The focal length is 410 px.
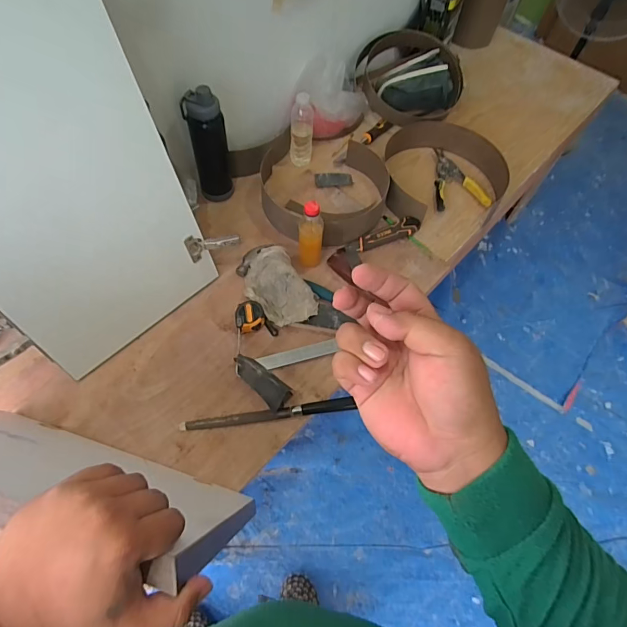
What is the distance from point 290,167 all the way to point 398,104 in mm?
405

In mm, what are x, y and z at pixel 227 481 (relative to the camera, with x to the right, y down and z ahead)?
(-149, 290, 710)

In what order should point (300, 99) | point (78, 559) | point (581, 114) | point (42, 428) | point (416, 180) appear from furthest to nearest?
point (581, 114), point (416, 180), point (300, 99), point (42, 428), point (78, 559)

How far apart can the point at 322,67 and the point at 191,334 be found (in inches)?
28.22

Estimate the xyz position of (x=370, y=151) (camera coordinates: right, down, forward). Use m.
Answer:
(0.148, -0.426, 1.082)

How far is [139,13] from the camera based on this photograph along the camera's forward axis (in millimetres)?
739

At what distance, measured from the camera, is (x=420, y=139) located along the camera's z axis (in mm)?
1182

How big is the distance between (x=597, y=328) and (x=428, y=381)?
1714 millimetres

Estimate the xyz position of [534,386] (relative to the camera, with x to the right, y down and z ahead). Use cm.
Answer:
(80.2, 26.6, 149.7)

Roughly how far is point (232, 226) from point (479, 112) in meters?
0.869

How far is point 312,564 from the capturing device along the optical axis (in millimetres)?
1185

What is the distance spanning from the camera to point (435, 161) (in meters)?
1.137

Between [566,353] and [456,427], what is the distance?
1565mm

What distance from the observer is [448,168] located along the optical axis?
111.8 centimetres

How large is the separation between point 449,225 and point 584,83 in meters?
0.841

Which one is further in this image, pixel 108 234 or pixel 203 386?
pixel 203 386

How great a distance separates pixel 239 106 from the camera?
997mm

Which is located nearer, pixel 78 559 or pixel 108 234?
pixel 78 559

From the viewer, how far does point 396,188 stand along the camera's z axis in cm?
99.5

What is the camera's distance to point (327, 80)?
1.013 meters

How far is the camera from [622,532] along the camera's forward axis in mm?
1255

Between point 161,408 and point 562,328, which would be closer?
point 161,408

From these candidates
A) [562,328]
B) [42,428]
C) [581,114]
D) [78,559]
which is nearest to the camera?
[78,559]
